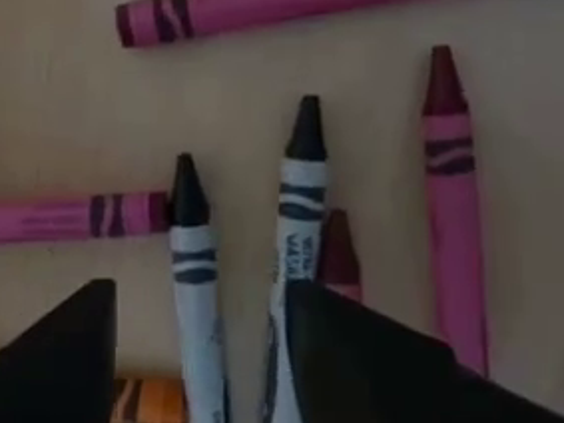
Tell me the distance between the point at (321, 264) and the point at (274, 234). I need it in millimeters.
11 mm
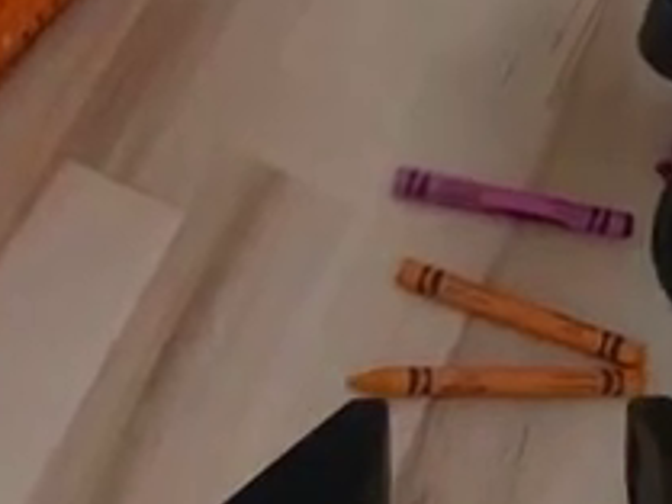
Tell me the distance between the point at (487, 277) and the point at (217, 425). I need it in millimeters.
96 mm
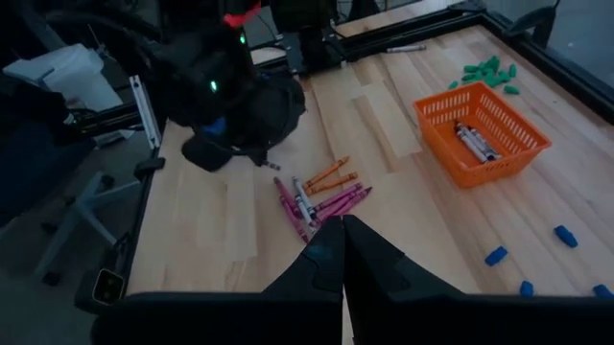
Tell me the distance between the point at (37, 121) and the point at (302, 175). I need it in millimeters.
626 mm
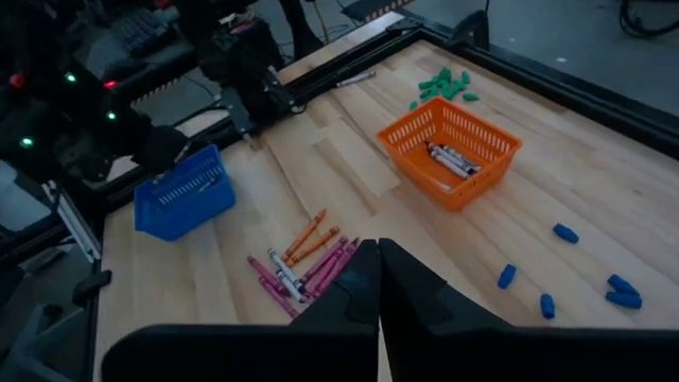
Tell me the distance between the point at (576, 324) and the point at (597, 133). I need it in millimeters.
261 mm
